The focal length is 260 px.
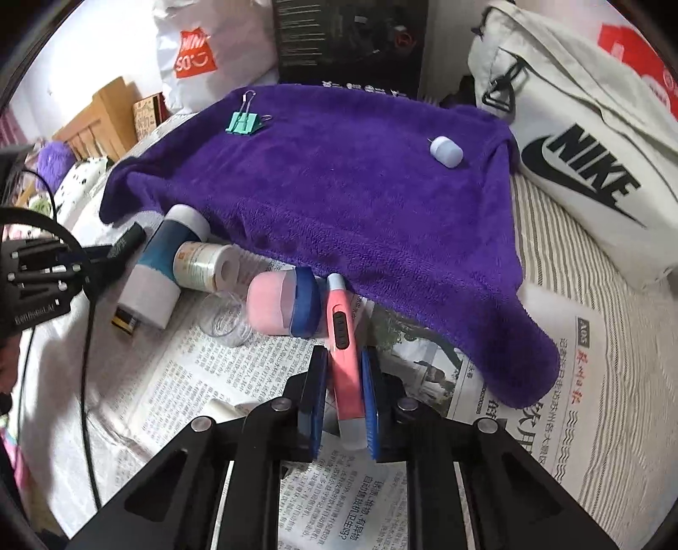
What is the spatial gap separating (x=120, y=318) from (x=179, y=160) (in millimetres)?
187

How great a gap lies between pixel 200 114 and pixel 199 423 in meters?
0.33

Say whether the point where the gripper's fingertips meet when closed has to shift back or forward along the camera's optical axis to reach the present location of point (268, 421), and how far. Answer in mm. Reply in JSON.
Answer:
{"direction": "back", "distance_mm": 61}

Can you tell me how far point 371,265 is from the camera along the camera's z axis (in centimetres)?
11.8

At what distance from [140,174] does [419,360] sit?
0.864 ft

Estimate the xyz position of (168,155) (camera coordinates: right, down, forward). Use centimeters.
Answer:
(-18.9, -14.2, 20.6)

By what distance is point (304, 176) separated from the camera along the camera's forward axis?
0.19 m

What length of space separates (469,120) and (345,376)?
0.26m

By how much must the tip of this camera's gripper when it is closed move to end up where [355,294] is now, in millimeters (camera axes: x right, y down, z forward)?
(5, -33, 15)

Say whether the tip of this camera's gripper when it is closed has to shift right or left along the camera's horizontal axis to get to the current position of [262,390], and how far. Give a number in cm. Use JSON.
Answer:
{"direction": "left", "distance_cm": 4.2}

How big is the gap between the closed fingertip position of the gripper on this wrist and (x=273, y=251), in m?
0.07

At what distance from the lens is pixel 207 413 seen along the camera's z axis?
0.11 m

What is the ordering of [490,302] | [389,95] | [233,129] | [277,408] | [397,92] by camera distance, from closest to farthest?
[277,408] → [490,302] → [389,95] → [233,129] → [397,92]

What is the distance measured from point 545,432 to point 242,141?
35.1 centimetres

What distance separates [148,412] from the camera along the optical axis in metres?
0.11

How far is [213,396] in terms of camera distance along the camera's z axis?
0.382ft

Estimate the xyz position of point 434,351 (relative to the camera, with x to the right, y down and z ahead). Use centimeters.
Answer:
(4.7, 3.4, 12.8)

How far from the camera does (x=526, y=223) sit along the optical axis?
0.18 metres

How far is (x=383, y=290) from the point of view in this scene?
0.13 meters

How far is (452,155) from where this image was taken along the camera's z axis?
18.9 centimetres

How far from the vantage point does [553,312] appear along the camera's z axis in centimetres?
13.1

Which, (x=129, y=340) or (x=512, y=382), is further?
(x=129, y=340)

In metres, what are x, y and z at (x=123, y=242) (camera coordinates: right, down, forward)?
(-0.185, -0.038, 0.157)

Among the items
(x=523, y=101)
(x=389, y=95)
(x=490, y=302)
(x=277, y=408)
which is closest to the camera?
(x=277, y=408)

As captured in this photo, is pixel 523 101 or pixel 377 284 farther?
pixel 523 101

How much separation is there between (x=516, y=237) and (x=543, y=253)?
0.090 feet

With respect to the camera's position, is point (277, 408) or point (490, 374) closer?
point (277, 408)
